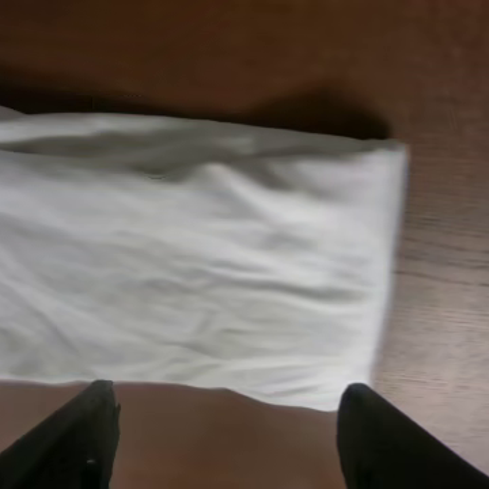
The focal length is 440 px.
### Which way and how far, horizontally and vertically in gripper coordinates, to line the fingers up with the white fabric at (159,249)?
left 0.036 metres / down 0.028 metres

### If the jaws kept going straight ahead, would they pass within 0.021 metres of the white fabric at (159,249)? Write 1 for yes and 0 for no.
0

